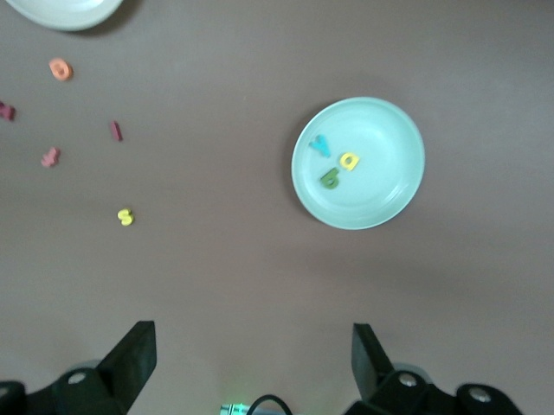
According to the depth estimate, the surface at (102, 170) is 52.8 centimetres from the camera.
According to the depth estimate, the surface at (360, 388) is 13.3 centimetres from the camera.
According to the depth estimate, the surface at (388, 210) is 52.8 centimetres from the camera.
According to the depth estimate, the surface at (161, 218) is 55.1 centimetres from the camera.
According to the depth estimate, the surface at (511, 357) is 62.6 centimetres from the camera.
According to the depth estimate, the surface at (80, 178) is 53.2 centimetres from the camera.
